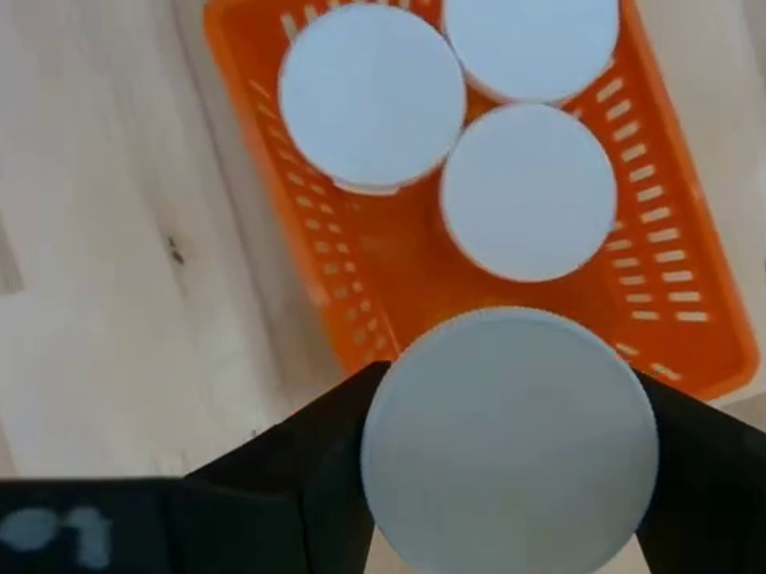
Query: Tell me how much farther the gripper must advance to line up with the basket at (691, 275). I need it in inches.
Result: 2.3 in.
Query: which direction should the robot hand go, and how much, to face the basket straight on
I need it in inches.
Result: Right: 2.5 in, then up: 0.2 in.
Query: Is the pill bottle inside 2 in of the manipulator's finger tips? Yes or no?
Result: Yes.
